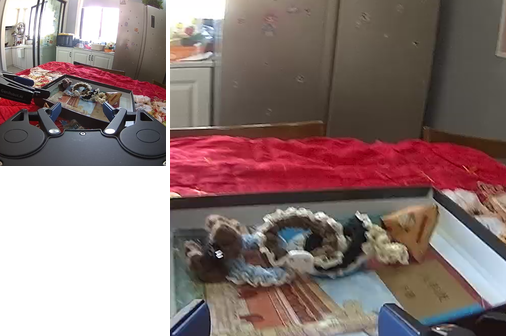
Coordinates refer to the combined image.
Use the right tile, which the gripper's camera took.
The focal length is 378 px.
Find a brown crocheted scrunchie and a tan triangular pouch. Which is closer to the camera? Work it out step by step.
Brown crocheted scrunchie: at (216, 244), depth ≈ 30.0 cm
Tan triangular pouch: at (411, 226), depth ≈ 36.1 cm
Depths: 30.0 < 36.1
Closer to the camera: brown crocheted scrunchie
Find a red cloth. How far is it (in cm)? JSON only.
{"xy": [252, 163], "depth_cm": 56.1}
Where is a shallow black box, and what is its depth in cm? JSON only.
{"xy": [490, 244], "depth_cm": 35.8}
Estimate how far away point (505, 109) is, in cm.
122.4
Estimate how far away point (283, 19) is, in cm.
128.6
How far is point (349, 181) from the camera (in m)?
0.54
